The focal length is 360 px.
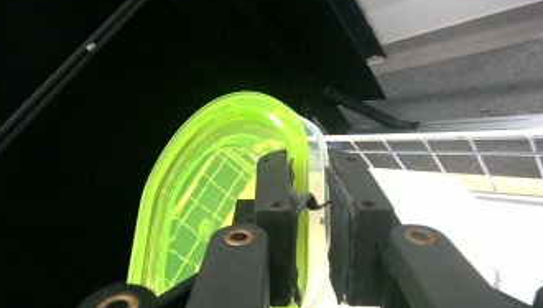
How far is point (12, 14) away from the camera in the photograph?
2.946 feet

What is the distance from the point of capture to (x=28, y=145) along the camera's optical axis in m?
0.929

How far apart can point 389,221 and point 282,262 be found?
2.5 centimetres

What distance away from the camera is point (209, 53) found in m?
1.198

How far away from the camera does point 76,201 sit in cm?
100.8

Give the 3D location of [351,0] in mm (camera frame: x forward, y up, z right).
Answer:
(1651, 706, 368)

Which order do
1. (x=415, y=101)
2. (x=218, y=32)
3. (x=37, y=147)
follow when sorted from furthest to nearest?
1. (x=415, y=101)
2. (x=218, y=32)
3. (x=37, y=147)

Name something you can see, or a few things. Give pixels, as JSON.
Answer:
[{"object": "green bowl", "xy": [208, 201]}]

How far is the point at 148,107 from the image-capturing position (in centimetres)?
110.3

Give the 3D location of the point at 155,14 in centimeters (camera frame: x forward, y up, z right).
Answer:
(107.6, 41.8, -34.6)

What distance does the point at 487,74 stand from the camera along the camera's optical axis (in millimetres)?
1376

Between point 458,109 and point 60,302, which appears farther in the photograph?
point 458,109

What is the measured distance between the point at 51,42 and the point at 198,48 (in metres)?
0.410

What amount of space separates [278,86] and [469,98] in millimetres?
736

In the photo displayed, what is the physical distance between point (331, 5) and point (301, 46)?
193 mm

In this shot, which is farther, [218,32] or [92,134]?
[218,32]

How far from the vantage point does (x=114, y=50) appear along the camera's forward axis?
102.5 cm

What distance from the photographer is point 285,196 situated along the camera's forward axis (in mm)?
83
